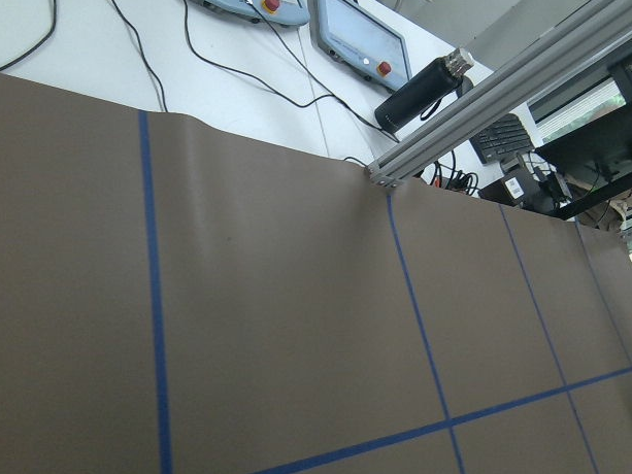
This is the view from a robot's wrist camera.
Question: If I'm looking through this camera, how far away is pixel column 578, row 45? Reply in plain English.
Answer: Maybe 55.7 centimetres.

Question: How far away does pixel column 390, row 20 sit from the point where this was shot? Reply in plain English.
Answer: Its depth is about 133.8 centimetres.

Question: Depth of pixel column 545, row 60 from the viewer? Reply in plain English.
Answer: Around 57.6 centimetres.

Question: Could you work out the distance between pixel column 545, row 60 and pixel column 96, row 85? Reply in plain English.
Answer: Approximately 58.0 centimetres.

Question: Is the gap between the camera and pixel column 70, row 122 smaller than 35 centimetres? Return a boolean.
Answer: False

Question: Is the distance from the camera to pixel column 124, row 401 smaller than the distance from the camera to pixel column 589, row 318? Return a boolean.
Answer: True

